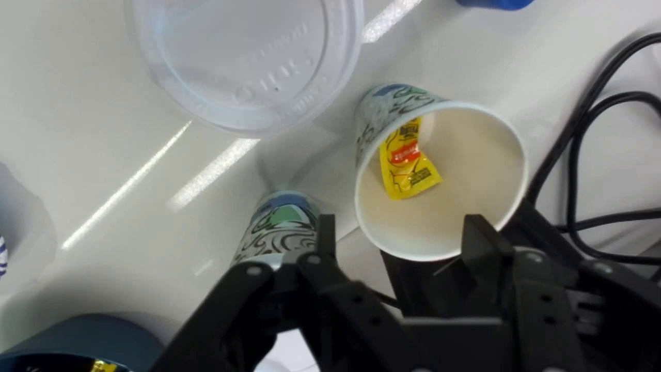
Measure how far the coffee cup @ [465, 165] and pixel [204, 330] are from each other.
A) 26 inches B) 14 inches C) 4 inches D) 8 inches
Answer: D) 8 inches
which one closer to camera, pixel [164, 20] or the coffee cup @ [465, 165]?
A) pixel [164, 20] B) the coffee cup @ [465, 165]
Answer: A) pixel [164, 20]
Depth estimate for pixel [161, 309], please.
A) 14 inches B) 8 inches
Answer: A) 14 inches
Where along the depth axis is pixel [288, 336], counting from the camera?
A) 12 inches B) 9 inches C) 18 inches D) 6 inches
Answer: B) 9 inches
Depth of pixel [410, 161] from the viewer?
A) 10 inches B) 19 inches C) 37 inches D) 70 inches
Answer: A) 10 inches
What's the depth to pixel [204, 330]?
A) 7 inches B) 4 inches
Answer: B) 4 inches
